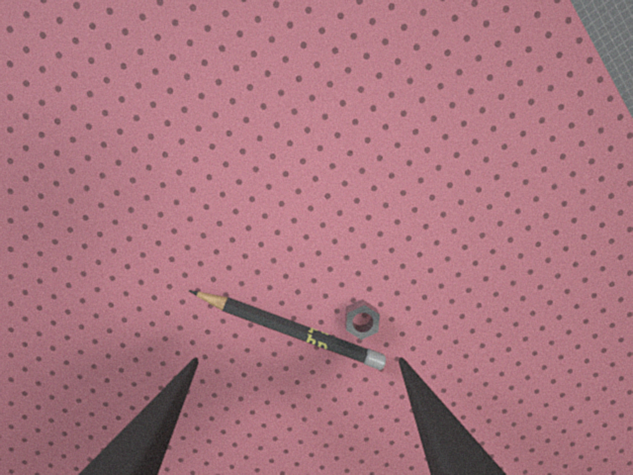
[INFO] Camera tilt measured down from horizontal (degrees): 80
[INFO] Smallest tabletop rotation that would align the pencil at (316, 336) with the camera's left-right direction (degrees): 22
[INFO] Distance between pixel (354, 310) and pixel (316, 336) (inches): 1
